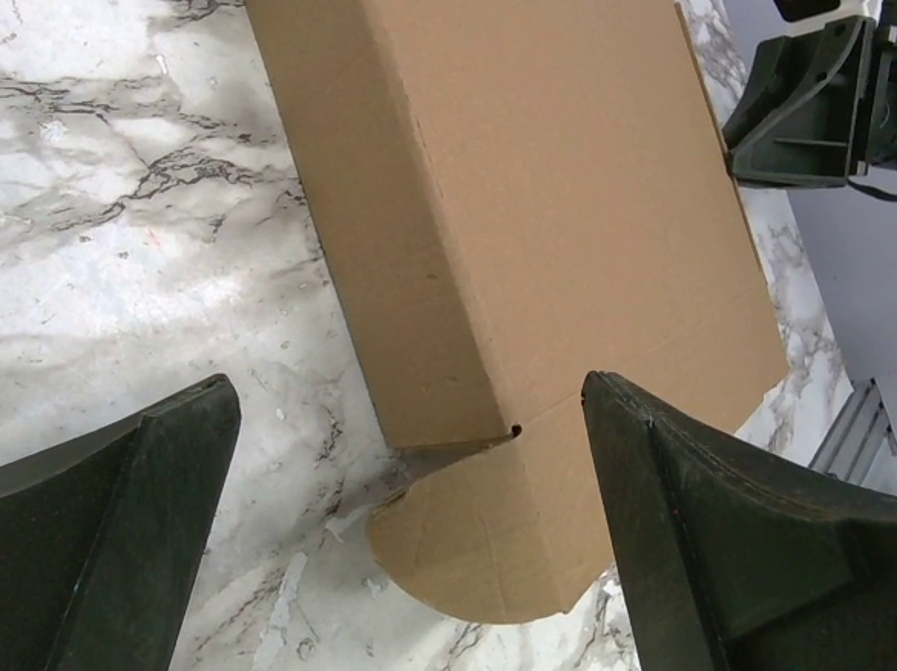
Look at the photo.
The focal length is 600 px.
### What is the depth value of the cardboard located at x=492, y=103? (in millimeters) Format: JSON
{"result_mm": 214}

### distance left right from fingers to the cardboard? (in millimeters) Format: JSON Count right as positive.
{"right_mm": 27}

